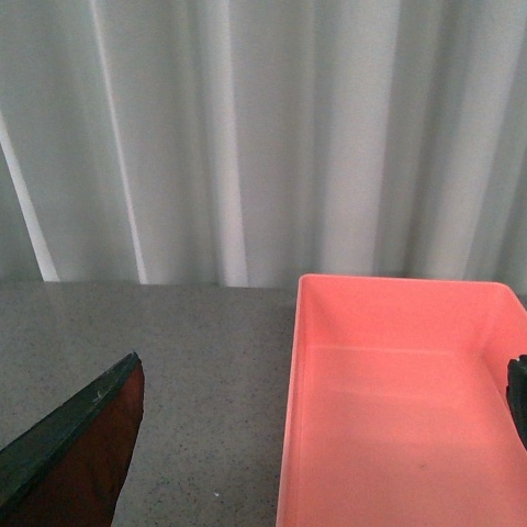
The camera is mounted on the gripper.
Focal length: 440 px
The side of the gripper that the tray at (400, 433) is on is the right.
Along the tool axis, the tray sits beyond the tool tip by twenty-three centimetres.
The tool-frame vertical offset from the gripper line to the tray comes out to thirty centimetres down.
